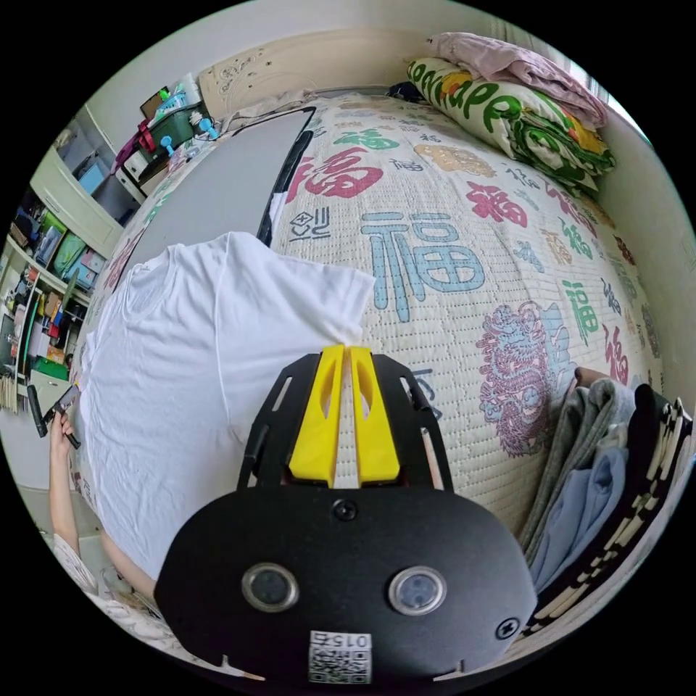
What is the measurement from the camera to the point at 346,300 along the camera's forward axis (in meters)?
0.267

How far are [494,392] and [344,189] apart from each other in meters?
0.441

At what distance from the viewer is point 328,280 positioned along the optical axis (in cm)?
27.6

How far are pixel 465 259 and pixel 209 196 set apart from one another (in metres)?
0.664

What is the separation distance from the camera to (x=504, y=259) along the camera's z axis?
0.256m

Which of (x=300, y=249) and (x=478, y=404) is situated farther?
(x=300, y=249)

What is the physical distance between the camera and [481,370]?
0.223 metres

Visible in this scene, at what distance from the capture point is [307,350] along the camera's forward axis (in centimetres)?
25.3

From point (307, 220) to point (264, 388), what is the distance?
296mm

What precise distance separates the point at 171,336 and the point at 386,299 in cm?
36.5

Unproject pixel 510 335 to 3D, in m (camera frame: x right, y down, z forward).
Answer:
(0.233, -0.027, 0.227)

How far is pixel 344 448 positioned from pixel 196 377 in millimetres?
236

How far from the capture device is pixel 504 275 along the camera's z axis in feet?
0.818

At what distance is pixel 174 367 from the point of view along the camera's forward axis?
26.6 cm

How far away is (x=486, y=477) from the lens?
0.626 ft

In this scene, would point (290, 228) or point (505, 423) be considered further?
point (290, 228)

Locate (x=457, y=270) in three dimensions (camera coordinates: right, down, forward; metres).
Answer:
(0.171, -0.125, 0.260)

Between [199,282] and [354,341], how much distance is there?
0.299 m

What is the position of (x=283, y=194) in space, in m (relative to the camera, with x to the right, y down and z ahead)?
(-0.127, -0.339, 0.343)

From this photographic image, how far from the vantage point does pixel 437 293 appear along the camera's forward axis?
255 millimetres
